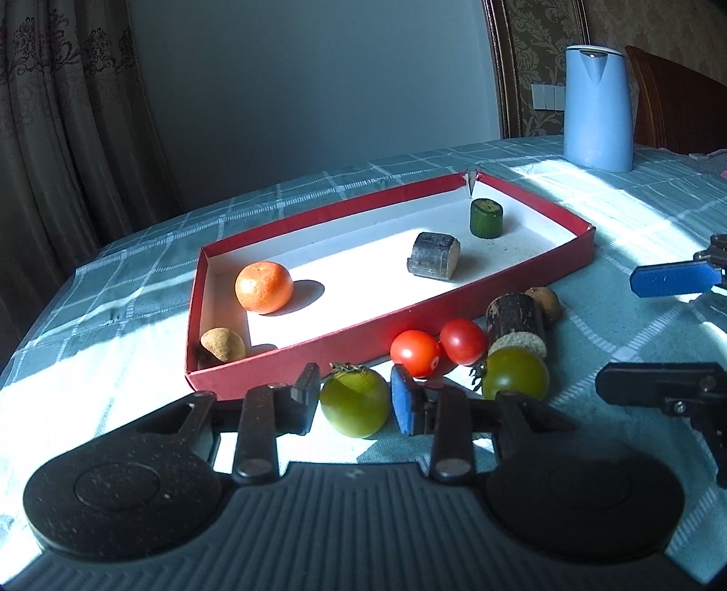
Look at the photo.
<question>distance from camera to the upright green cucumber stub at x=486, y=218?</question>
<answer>It's 289 mm away.</answer>
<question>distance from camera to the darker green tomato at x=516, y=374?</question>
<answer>It's 141 mm away.</answer>
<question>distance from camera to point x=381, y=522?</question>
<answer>It's 46 mm away.</answer>
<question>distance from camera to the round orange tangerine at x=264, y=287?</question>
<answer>It's 240 mm away.</answer>
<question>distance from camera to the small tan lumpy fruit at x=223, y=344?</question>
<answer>It's 195 mm away.</answer>
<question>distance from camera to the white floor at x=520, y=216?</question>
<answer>It's 318 mm away.</answer>
